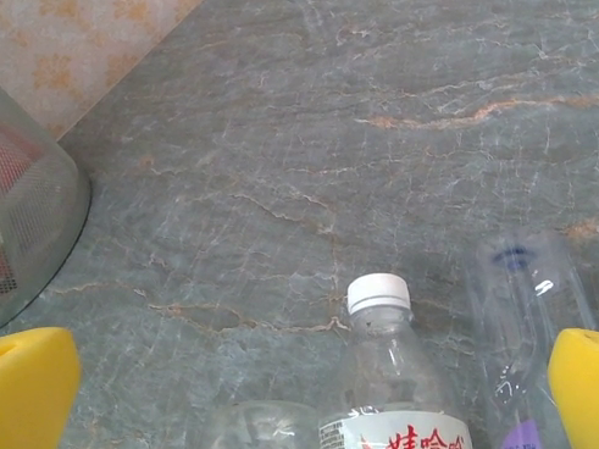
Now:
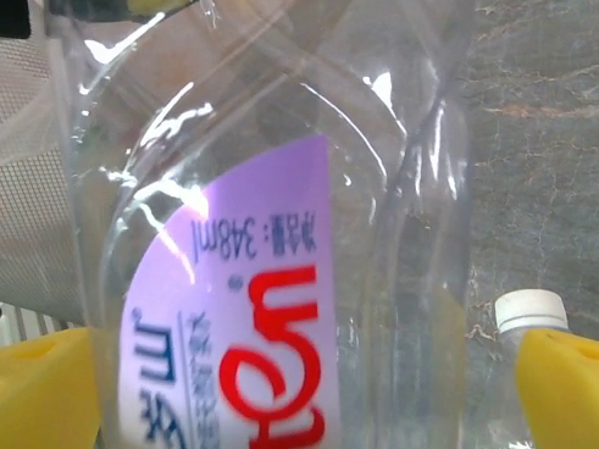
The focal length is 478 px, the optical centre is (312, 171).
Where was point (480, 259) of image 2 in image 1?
[342, 255]
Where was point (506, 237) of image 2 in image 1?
[366, 234]
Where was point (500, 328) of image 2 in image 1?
[350, 312]
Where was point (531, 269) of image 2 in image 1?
[386, 262]
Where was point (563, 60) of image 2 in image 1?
[423, 79]
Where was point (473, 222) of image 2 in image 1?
[338, 222]
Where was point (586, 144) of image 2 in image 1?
[437, 152]
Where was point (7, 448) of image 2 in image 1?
on the gripper
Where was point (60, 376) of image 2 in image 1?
on the gripper
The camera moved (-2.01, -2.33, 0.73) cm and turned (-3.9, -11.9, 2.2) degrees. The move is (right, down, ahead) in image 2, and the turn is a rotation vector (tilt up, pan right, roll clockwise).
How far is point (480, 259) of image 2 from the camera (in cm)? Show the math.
In image 1: (342, 255)
Lens distortion: small
With the camera's turn undone = (342, 255) rotated by (3.9, 11.9, -2.2) degrees = (446, 221)
Disparity in y = 221 − 259 = -38 px
Pixels from centre = 221 − 171 = 50 px
Depth = (focal length × move down − pixels from centre × move ahead) / disparity = (478 × (-2.33) − 50 × 0.73) / (-38) = (-1113.74 − 36.5) / (-38) = -1150.24 / (-38) = 30.3 cm
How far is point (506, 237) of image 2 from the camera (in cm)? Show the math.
In image 1: (366, 234)
Lens distortion: small
With the camera's turn undone = (366, 234) rotated by (3.9, 11.9, -2.2) degrees = (472, 199)
Disparity in y = 199 − 237 = -38 px
Pixels from centre = 199 − 171 = 28 px
Depth = (focal length × move down − pixels from centre × move ahead) / disparity = (478 × (-2.33) − 28 × 0.73) / (-38) = (-1113.74 − 20.44) / (-38) = -1134.18 / (-38) = 29.8 cm
